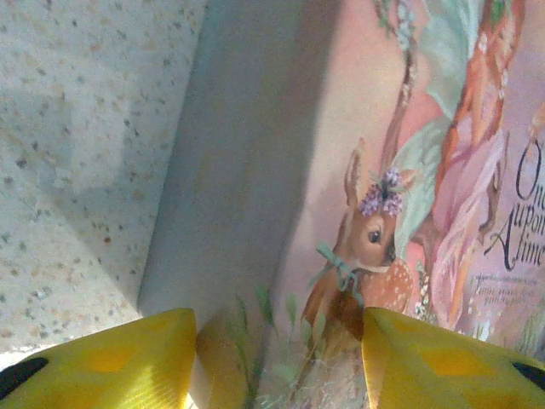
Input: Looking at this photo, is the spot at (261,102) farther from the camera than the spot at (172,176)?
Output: Nope.
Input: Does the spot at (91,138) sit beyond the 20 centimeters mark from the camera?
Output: Nope.
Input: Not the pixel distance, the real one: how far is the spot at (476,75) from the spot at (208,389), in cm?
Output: Approximately 11.9 centimeters.
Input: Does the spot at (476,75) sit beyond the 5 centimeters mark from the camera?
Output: Yep.
